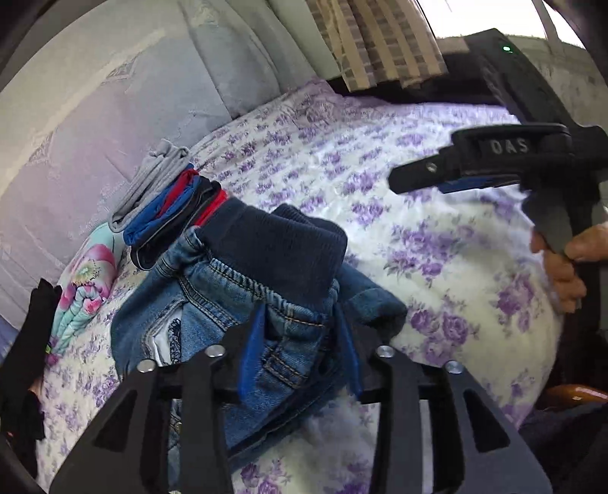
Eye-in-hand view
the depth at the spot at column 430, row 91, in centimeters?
58
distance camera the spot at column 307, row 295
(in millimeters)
118
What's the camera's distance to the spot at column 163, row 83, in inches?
22
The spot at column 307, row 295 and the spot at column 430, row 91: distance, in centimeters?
86
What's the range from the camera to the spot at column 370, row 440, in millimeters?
108
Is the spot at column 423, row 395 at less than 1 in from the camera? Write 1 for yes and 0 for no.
0
